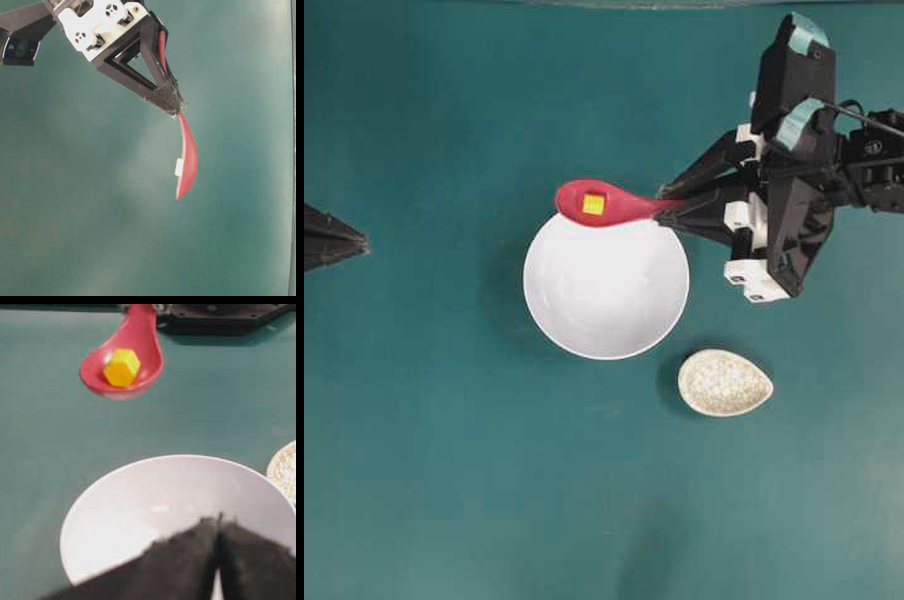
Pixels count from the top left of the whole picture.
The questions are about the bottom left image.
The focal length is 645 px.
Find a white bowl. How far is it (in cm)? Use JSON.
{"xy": [132, 518], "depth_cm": 48.2}
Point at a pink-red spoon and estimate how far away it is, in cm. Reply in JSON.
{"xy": [140, 330], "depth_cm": 32.8}
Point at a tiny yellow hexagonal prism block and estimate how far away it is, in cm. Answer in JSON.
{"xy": [122, 368], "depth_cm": 32.1}
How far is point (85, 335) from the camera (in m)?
0.717
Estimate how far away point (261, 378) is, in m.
0.669
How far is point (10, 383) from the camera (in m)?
0.647
